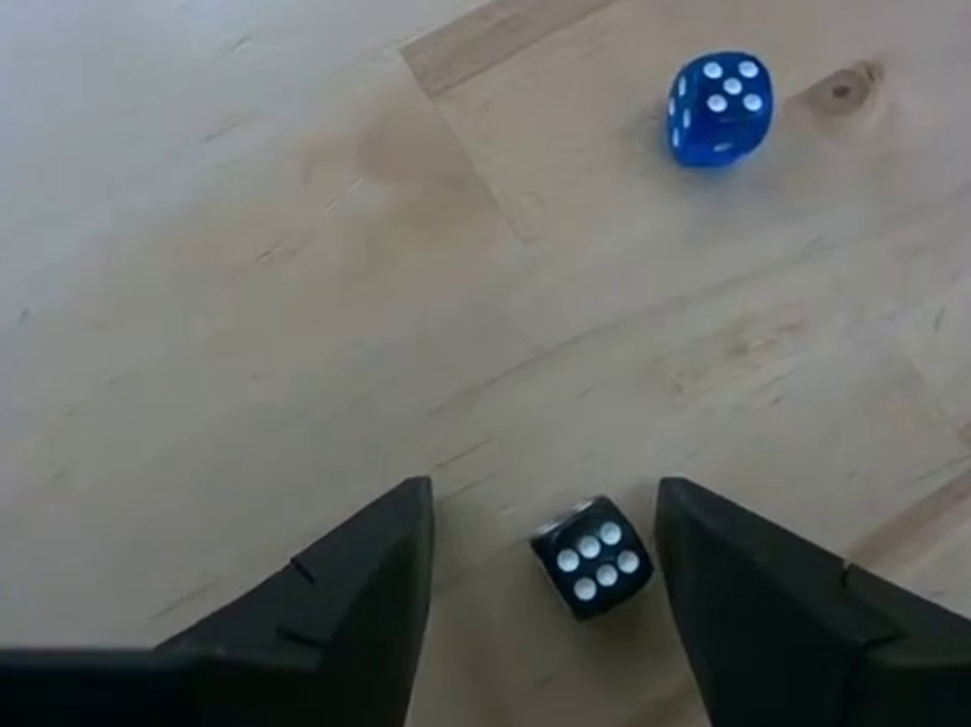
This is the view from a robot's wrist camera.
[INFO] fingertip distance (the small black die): 0.014 m.
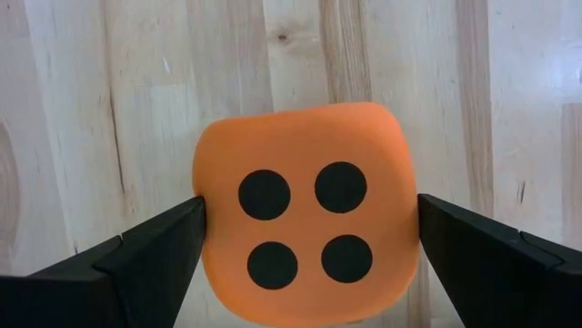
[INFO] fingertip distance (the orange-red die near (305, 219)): 0.016 m.
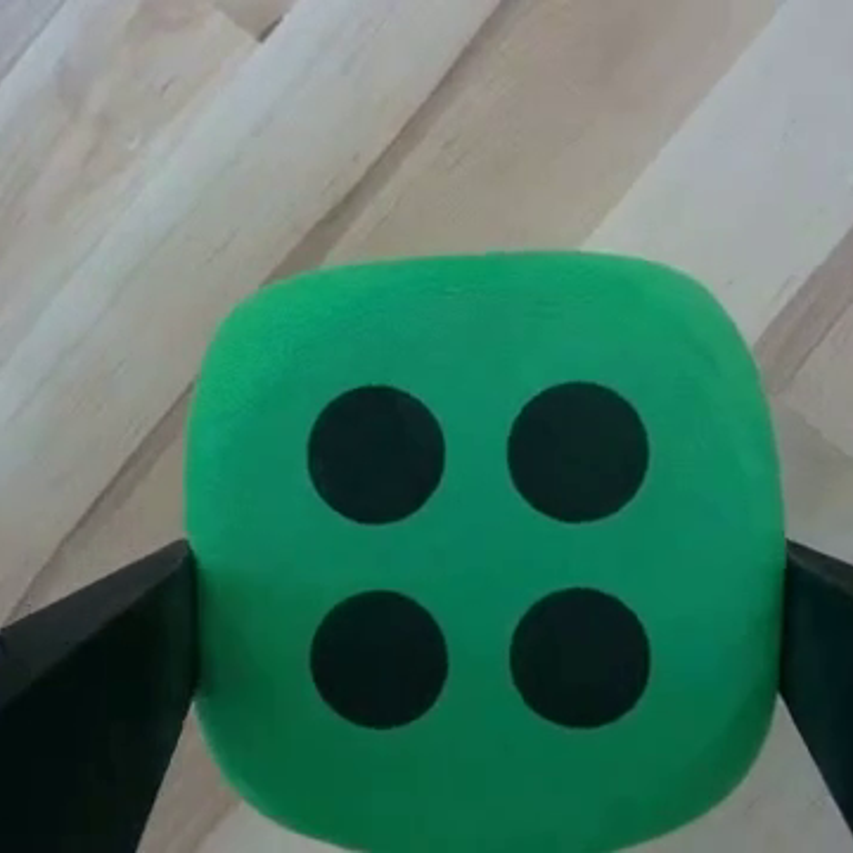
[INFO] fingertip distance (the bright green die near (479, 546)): 0.017 m.
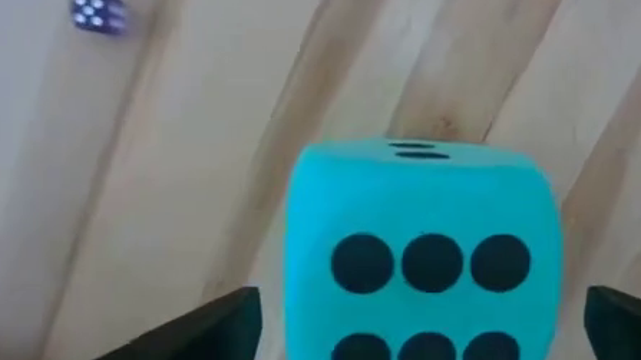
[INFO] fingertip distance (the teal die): 0.018 m.
